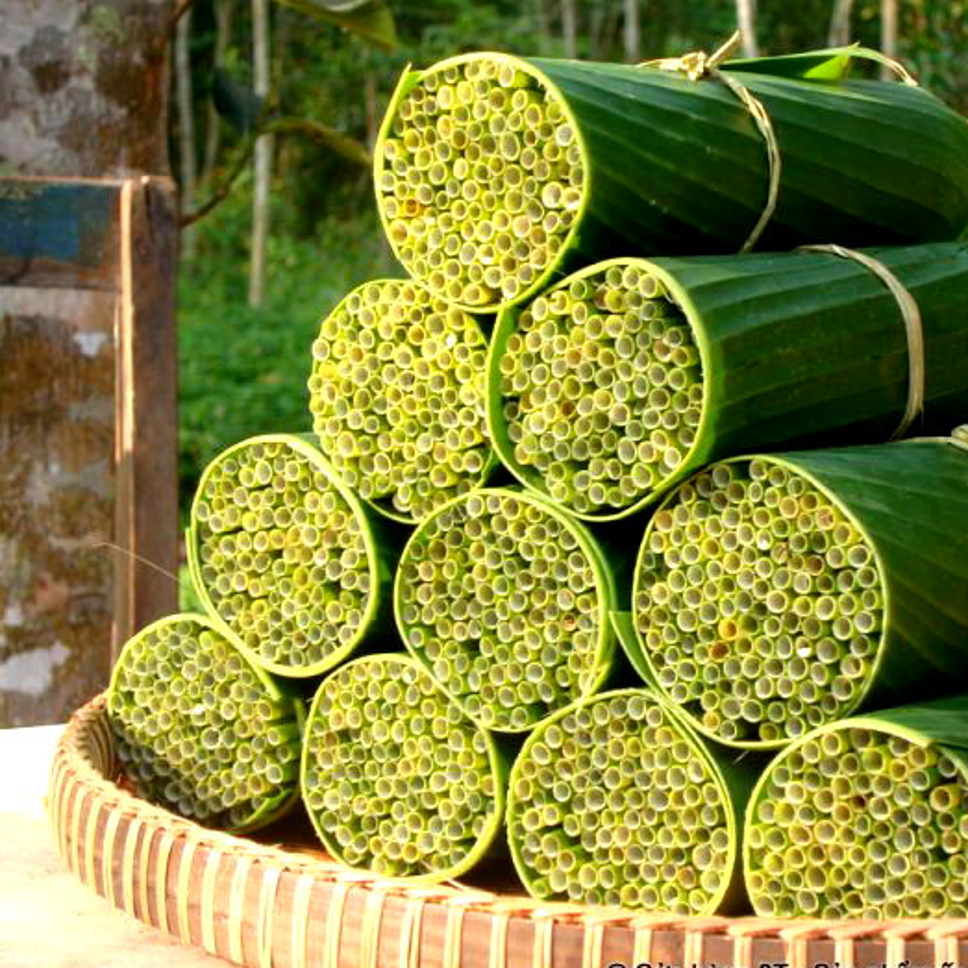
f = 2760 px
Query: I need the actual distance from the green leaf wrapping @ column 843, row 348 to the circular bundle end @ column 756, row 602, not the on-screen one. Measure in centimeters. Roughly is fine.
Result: 8 centimeters
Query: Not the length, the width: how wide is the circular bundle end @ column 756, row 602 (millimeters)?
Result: 72 millimeters
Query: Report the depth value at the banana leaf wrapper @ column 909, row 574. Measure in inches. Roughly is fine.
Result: 27 inches
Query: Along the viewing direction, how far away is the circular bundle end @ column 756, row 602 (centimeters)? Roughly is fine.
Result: 69 centimeters
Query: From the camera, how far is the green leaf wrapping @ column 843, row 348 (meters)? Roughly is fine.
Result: 0.73 meters
